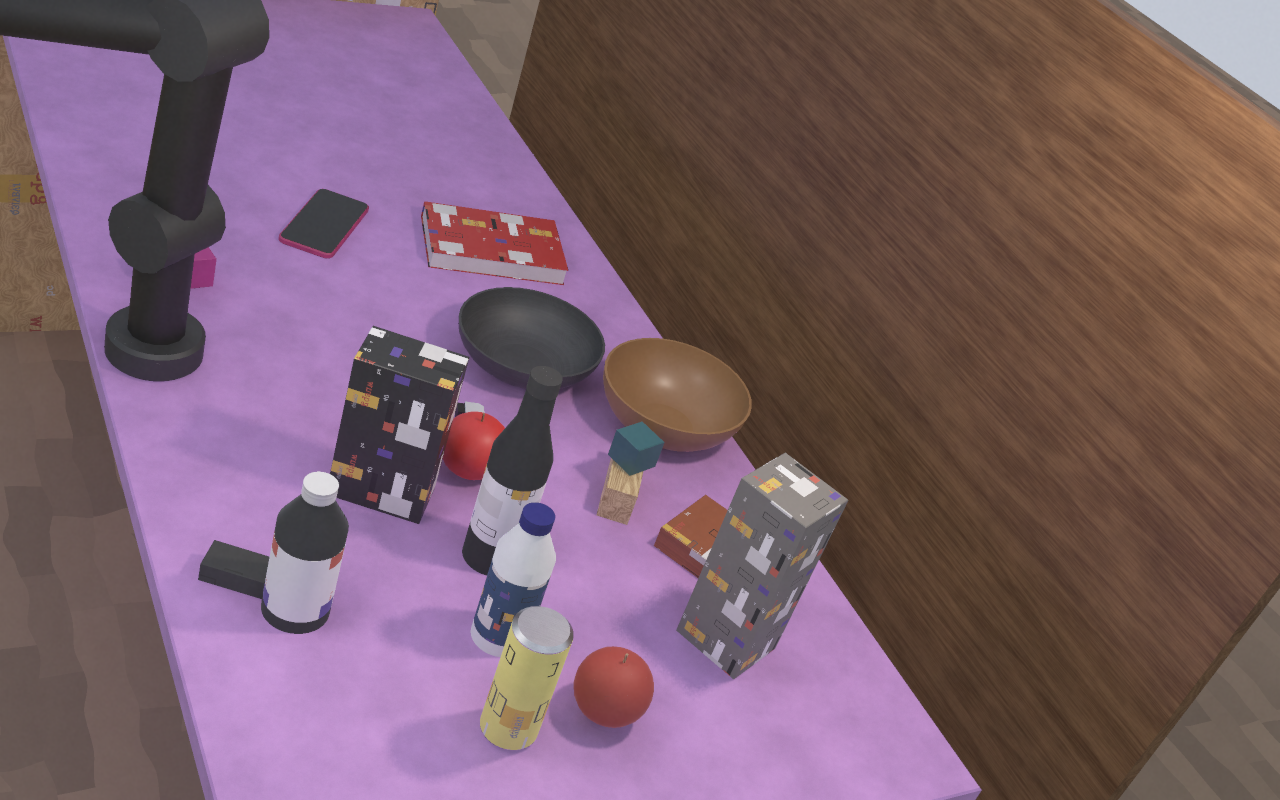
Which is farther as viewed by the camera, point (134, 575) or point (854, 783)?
point (134, 575)

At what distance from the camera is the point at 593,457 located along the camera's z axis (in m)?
1.611

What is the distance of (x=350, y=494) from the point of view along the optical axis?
1.434 meters

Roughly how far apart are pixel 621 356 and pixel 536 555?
1.565 feet

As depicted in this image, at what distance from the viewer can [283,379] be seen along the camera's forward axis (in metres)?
1.564

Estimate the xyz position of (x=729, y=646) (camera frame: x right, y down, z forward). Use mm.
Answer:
(87, 239, 1387)

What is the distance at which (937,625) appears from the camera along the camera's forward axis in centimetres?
173.2

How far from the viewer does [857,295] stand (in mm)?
1831

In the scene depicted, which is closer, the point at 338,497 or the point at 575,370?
the point at 338,497

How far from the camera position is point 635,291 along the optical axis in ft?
7.626

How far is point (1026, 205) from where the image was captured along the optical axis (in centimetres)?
156.8

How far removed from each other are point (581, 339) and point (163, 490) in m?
0.555

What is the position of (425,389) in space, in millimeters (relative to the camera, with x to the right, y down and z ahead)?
(-202, -10, 1348)

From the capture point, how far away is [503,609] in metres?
1.299

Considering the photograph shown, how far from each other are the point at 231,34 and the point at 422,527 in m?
0.506

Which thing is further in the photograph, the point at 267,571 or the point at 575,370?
the point at 575,370

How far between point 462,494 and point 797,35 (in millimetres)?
819
